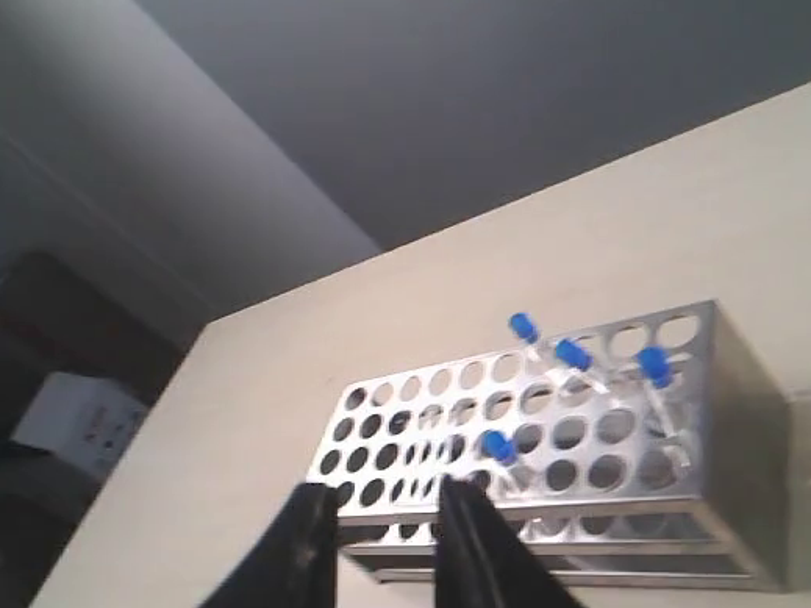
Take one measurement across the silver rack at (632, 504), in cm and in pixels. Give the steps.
Actual size ≈ 28.1 cm
Opposite edges: (323, 435), (787, 447)
Size in the image = √((787 - 323)² + (447 - 435)²) = 464 px
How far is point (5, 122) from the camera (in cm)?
158.1
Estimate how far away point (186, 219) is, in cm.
159.2
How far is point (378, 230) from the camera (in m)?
1.363
